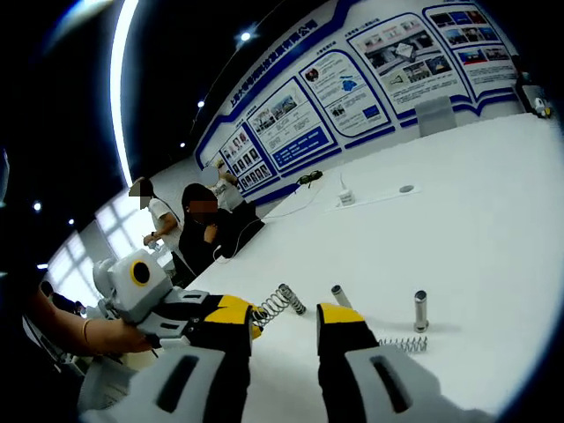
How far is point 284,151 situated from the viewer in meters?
2.759

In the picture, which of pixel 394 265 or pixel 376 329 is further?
pixel 394 265

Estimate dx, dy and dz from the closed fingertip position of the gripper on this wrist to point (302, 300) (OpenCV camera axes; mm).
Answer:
(24, 72, 151)

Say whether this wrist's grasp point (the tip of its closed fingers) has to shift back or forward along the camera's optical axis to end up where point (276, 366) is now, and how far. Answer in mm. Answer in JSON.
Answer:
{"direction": "forward", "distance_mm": 54}

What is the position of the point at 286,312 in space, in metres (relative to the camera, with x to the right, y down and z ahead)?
(0.003, 0.151, 0.270)

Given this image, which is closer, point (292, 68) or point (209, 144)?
point (292, 68)

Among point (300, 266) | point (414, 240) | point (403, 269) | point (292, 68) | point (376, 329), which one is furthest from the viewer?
point (292, 68)

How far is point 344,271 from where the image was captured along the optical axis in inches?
11.18

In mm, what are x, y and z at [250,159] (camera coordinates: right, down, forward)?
(-645, -1082, 3307)

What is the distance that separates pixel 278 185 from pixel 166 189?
299.8 cm

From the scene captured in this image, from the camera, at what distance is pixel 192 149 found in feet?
14.219

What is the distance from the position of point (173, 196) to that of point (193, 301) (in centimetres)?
483.6

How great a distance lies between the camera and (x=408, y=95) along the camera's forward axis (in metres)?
1.282

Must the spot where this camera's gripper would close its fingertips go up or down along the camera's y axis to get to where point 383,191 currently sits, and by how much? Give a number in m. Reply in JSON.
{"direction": "up", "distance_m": 0.133}

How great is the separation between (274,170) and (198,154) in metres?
2.545

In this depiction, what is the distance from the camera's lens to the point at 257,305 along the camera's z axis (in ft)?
1.063

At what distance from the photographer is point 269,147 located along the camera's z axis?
9.464ft

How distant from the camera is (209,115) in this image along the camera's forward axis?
318.5cm

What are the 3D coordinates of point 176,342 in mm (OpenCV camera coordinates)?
(-93, 107, 112)

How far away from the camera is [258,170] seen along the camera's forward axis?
336.3cm

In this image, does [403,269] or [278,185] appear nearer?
[403,269]

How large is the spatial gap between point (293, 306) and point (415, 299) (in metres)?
0.178

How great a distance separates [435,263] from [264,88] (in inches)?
112.59

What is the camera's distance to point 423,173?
1.314 feet

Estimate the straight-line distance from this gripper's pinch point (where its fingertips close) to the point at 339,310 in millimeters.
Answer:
46

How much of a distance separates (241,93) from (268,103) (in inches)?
23.09

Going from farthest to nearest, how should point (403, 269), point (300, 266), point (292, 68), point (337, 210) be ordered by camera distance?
point (292, 68)
point (337, 210)
point (300, 266)
point (403, 269)
